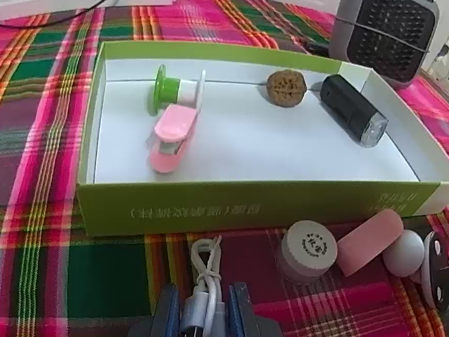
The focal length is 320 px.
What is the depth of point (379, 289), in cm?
15.1
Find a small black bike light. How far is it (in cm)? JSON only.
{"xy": [354, 110], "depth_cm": 21.7}
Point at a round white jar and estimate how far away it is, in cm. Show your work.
Position in the image: (308, 250)
Edge pixels: (285, 230), (326, 271)
Apparent span = √((326 - 285)² + (271 - 230)²) = 58 px
Physical span ≈ 2.6 cm
Distance from the camera = focal length · physical span / apparent span = 320 · 2.6 / 58 = 14.3 cm
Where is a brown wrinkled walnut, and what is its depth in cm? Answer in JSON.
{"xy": [280, 89], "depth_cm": 22.2}
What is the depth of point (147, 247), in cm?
14.8
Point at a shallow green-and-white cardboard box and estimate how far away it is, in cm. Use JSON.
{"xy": [255, 203], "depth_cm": 14.1}
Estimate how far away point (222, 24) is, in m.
0.346
